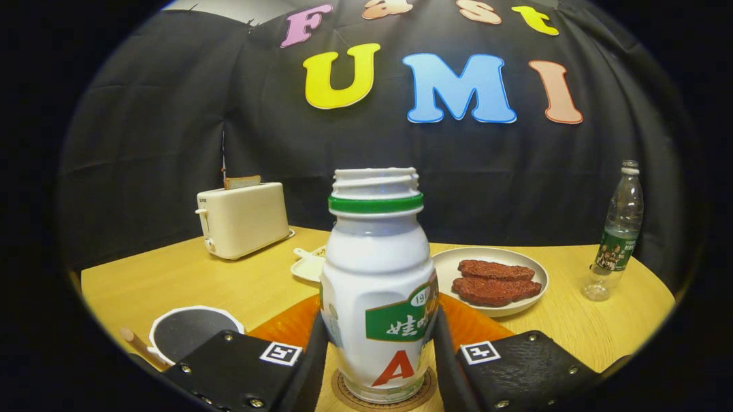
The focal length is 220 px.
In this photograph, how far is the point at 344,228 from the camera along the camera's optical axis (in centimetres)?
9.3

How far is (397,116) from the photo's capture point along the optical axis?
673 mm

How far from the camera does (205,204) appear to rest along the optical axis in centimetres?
40.4

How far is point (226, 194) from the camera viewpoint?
1.359 ft

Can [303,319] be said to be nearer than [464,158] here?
Yes

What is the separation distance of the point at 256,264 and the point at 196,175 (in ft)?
2.849

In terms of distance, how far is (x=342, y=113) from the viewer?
760 millimetres

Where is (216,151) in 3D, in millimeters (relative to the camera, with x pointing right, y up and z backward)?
(-837, 342, -1001)

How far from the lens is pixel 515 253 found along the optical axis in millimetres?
276

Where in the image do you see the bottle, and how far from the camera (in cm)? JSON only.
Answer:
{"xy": [379, 286], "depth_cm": 8.3}

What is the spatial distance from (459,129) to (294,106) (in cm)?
69.7

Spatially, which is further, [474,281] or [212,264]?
[212,264]

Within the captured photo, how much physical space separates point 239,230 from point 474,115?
2.391 ft

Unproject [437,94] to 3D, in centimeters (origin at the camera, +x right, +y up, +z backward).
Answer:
(21.7, 40.9, -59.9)

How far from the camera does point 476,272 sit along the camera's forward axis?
0.844 ft

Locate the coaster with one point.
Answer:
(384, 409)

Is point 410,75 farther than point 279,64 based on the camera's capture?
No

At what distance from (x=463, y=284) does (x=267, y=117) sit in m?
1.098

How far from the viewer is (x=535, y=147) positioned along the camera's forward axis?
0.507 m
